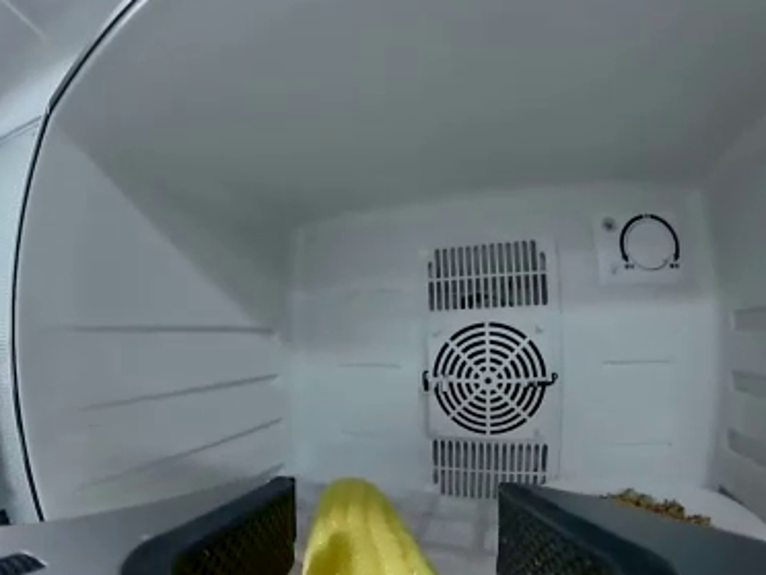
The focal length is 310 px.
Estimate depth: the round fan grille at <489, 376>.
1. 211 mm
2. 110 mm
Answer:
1. 211 mm
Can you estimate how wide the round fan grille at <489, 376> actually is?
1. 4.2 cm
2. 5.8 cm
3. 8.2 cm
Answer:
3. 8.2 cm
